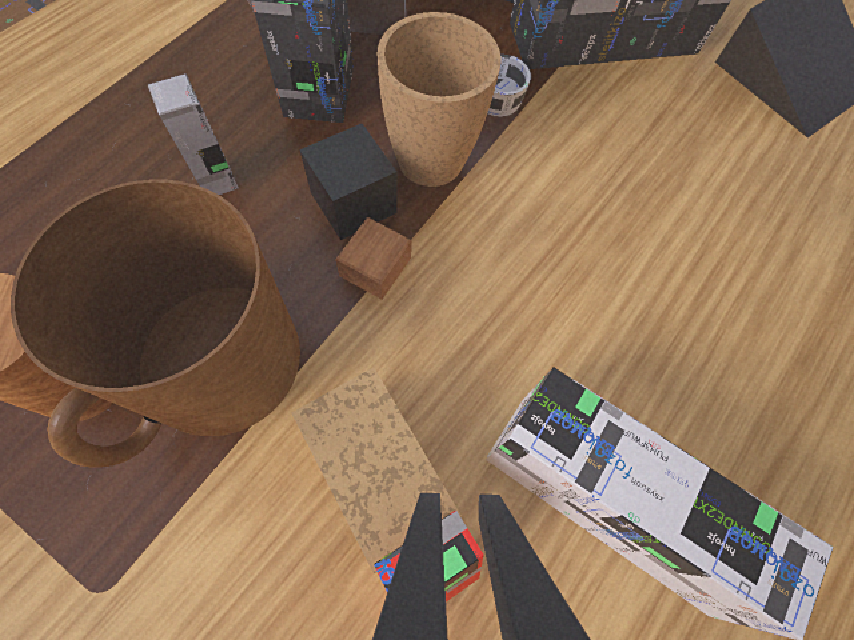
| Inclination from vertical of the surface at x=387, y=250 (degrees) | 90 |
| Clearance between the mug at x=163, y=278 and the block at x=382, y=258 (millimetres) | 42 |
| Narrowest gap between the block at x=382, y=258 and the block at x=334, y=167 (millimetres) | 7 |
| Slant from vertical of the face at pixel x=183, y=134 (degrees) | 0 |
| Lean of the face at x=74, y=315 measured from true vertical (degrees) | 1 |
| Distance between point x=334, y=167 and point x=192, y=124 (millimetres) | 84 |
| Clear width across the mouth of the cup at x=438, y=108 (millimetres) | 64 |
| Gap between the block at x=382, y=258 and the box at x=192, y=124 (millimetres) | 100 |
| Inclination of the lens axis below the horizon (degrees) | 67 |
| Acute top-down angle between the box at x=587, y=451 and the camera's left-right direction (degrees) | 35 |
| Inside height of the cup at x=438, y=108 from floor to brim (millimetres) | 86 |
